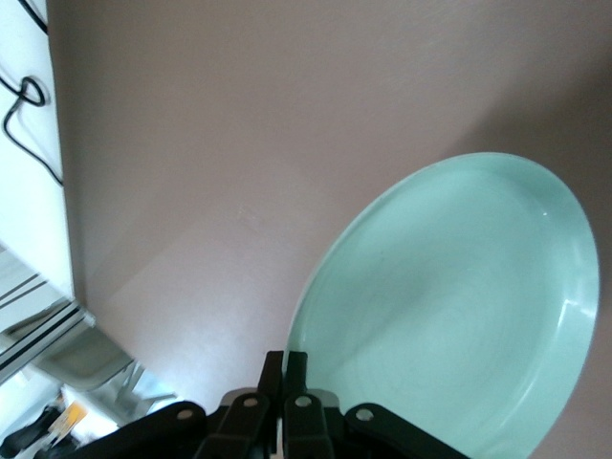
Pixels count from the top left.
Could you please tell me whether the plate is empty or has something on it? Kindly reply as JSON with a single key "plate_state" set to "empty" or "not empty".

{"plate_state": "empty"}

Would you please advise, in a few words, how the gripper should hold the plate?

Gently but firmly, by the rim.

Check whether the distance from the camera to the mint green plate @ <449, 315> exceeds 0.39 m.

No.

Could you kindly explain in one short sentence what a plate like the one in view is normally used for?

It is normally used for serving or holding food.

